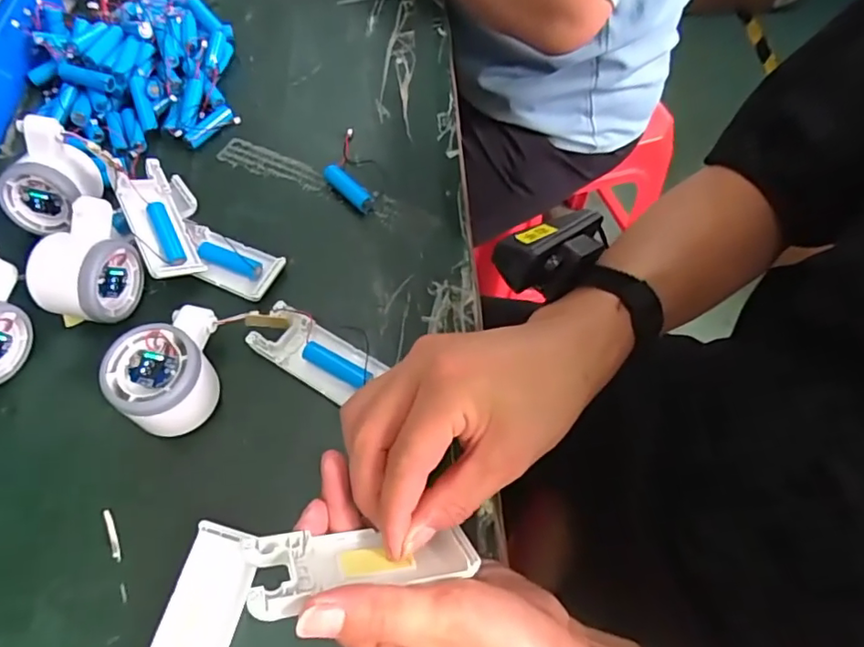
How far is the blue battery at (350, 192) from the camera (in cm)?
45.4
